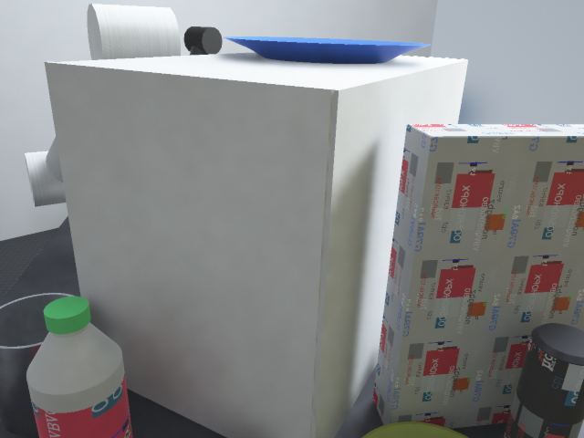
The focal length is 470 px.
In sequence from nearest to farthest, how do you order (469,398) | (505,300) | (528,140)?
1. (528,140)
2. (505,300)
3. (469,398)

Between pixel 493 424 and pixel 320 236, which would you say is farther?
pixel 493 424

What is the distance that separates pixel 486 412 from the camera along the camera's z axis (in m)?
0.463

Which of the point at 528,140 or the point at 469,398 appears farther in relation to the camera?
the point at 469,398

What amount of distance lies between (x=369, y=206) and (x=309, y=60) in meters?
0.197

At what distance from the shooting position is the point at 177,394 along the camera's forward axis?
461 millimetres

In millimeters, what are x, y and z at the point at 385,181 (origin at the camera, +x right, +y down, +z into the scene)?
(83, -34, 422)

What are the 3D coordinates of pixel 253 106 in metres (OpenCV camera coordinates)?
(-0.026, -0.075, 0.317)

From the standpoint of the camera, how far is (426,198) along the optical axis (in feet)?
1.193

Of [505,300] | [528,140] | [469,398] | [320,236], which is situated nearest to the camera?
[320,236]

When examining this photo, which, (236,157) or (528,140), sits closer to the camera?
(236,157)

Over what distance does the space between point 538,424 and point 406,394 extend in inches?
4.28

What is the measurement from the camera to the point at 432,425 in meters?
0.435

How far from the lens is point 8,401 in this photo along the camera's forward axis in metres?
0.425

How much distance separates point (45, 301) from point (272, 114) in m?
0.333

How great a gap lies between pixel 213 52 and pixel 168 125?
28.71 inches

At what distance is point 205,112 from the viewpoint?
337mm

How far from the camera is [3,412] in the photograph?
0.436 m

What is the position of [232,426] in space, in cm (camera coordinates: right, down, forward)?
(-5.5, 19.1, 43.6)

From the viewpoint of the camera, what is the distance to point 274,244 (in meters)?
0.345

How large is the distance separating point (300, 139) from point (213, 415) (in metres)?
0.285

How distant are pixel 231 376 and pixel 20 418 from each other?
19.9cm

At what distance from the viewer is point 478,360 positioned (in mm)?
435
